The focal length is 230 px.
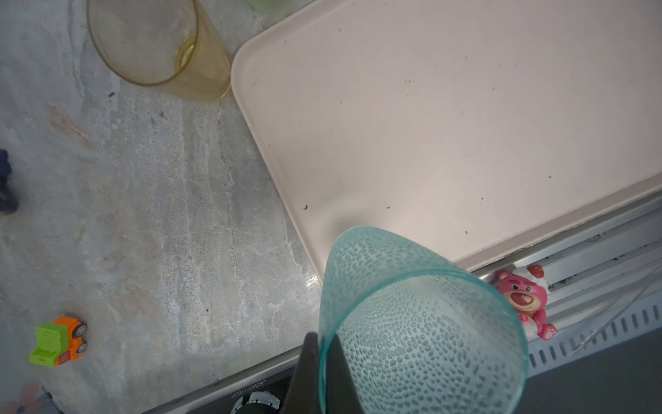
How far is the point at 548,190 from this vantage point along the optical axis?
22.8 centimetres

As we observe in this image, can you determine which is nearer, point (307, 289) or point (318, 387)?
point (318, 387)

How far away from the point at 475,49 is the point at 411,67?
0.059 m

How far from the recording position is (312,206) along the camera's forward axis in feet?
0.785

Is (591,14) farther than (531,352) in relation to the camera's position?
No

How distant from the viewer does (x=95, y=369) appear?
0.283 m

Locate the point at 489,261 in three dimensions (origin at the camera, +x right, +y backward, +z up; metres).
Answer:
(0.168, -0.238, -0.048)

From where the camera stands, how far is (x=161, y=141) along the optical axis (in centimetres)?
23.7

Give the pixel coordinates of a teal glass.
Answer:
(422,323)

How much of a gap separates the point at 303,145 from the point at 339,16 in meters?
0.112

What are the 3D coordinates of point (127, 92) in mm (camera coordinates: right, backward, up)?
(-198, -231, 111)

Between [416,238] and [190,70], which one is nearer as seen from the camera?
[190,70]

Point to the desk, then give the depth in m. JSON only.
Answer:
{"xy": [143, 215], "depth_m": 0.250}

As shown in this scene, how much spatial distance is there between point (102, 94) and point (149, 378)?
0.304 m

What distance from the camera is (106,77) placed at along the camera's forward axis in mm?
230

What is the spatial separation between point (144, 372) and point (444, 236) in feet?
1.243

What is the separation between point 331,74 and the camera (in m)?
0.219

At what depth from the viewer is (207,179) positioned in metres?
0.242

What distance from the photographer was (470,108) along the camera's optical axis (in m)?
0.220
